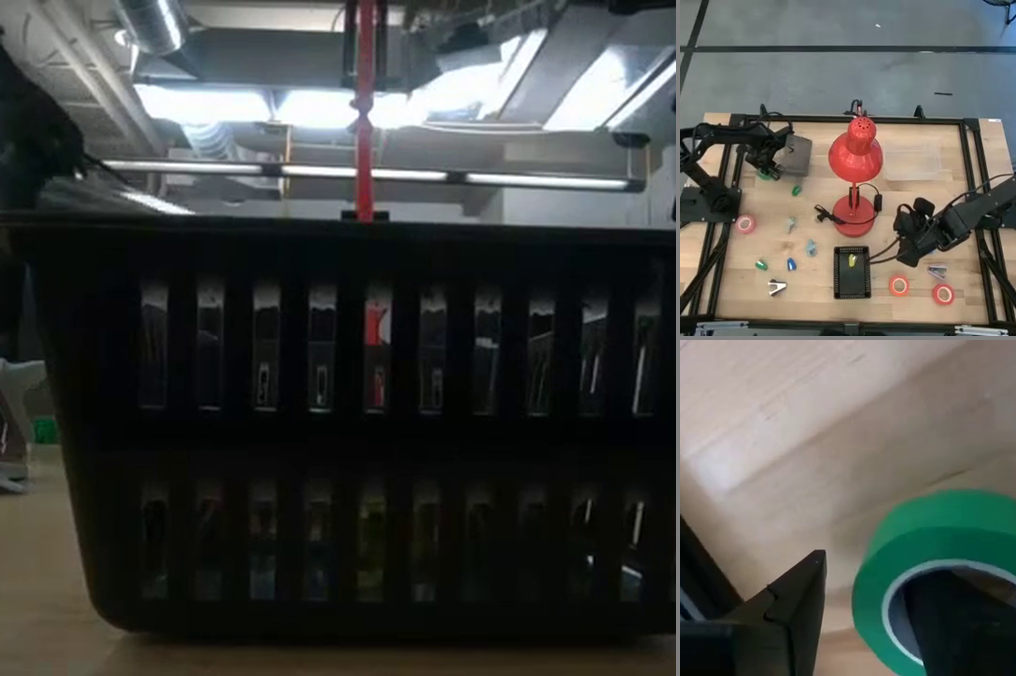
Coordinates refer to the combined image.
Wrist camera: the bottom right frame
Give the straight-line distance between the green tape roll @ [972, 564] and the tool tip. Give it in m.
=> 0.043
